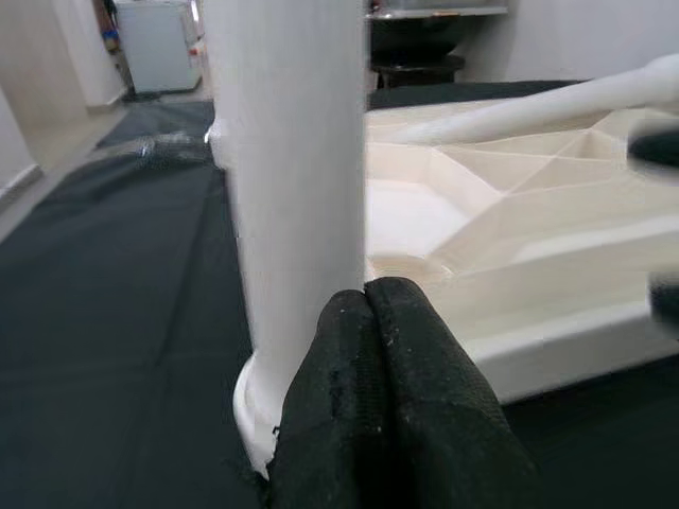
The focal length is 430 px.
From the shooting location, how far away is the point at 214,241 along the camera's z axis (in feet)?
1.08

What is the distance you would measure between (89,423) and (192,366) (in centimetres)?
5.1

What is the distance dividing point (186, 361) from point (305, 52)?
0.19 metres

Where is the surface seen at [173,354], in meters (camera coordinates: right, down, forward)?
(-0.091, 0.055, 0.232)

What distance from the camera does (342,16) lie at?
86mm

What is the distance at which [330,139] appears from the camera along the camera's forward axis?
0.311ft

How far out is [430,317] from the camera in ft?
0.25

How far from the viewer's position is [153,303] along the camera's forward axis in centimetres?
26.9

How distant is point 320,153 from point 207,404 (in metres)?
0.16

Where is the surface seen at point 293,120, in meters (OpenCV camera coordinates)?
(-0.010, -0.028, 0.091)

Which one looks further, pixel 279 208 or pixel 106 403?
pixel 106 403

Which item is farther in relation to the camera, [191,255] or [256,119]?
[191,255]

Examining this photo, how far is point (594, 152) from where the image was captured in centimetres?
35.9

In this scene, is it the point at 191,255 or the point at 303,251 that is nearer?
the point at 303,251

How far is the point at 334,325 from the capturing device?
0.08 metres

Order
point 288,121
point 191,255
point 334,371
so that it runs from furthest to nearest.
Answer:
point 191,255
point 288,121
point 334,371

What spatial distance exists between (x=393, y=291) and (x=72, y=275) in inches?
11.17

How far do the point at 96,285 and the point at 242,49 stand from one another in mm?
253

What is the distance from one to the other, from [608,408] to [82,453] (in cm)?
23.0

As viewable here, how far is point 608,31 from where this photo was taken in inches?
31.99

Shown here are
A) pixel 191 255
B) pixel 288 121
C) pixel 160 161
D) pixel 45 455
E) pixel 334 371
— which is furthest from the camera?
pixel 160 161

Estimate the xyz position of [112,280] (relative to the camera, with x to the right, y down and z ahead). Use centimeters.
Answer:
(-15.4, 1.8, 29.0)

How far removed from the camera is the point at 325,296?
107mm
